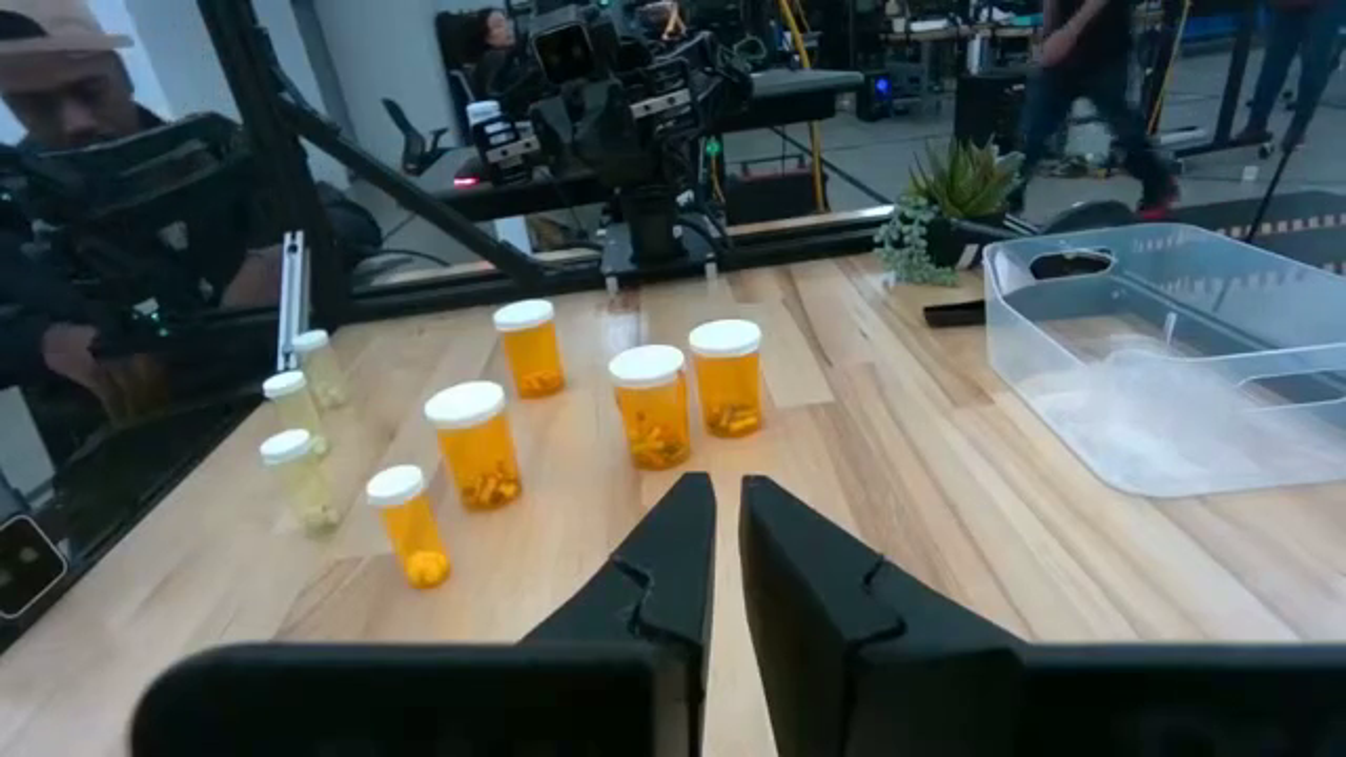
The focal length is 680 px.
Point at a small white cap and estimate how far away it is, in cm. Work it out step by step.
Location: (646, 366)
Edges: (611, 372), (684, 360)
Span in the image = sqrt((684 - 611)^2 + (372 - 360)^2) = 74 px
True span: about 4.3 cm
Depth = focal length * true span / span in the image = 680 * 4.3 / 74 = 39.5 cm
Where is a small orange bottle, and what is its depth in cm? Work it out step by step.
Location: (394, 490)
Edges: (389, 467), (425, 586)
Span in the image = sqrt((425 - 389)^2 + (586 - 467)^2) = 124 px
True span: about 6.4 cm
Depth = focal length * true span / span in the image = 680 * 6.4 / 124 = 35.1 cm
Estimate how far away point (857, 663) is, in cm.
6.0
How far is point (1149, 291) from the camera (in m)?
0.491
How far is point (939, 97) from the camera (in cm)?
475.0
